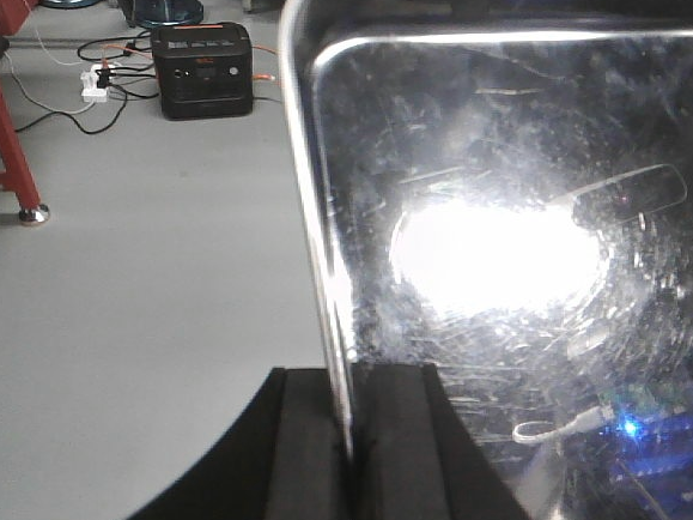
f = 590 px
Quick check: how far is the silver tray located at (514, 212) from the spot at pixel (363, 235)? In cm, please. No need to be exact. Answer in JSON.
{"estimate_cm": 5}
Now find how far the spot at pixel (639, 379) is from the spot at pixel (480, 368). In cm, please. No need to be exact. Answer in JSON.
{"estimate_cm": 6}
camera to the spot at pixel (363, 235) distance pls
In cm, please. No need to be exact. Answer in JSON.
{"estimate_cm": 17}
Using depth, how far is the spot at pixel (64, 101) from the spot at pixel (50, 151)? In cm, please. No need to be exact. Answer in JSON.
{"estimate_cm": 34}
whether the silver tray located at (514, 212) is farther from the viewer than the spot at pixel (133, 146)
Answer in JSON.
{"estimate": false}
How far apart are the spot at pixel (133, 146) and the spot at pixel (298, 94) in real space, point to point? In cm, please. No need to be exact. Answer in JSON.
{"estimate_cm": 205}
